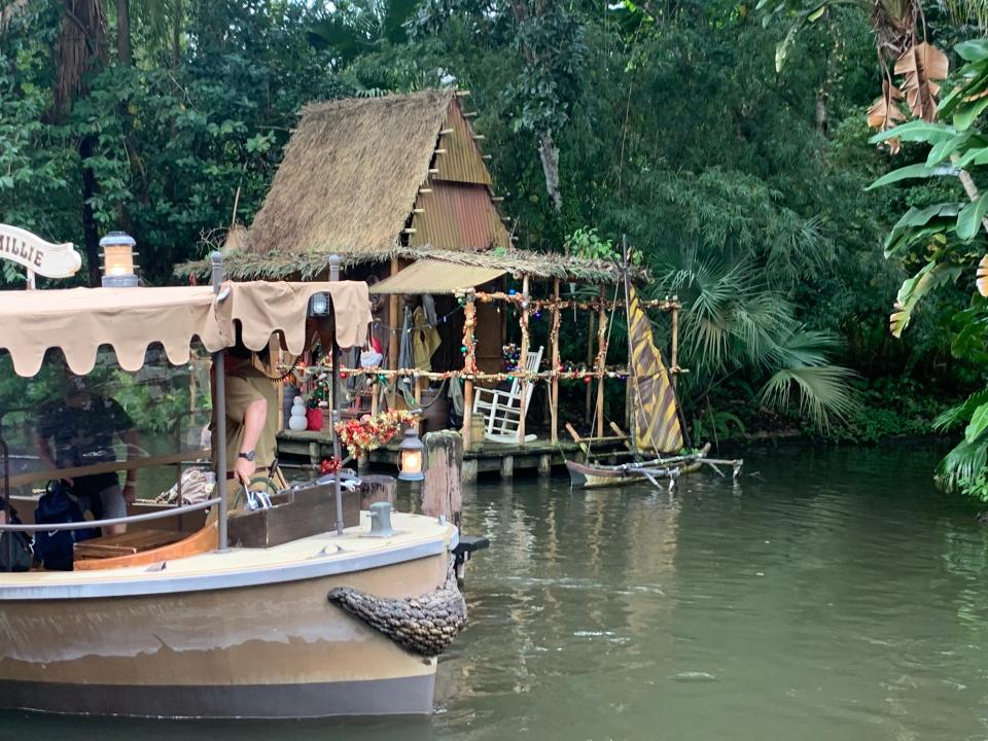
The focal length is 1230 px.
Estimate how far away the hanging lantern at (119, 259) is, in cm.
834.4
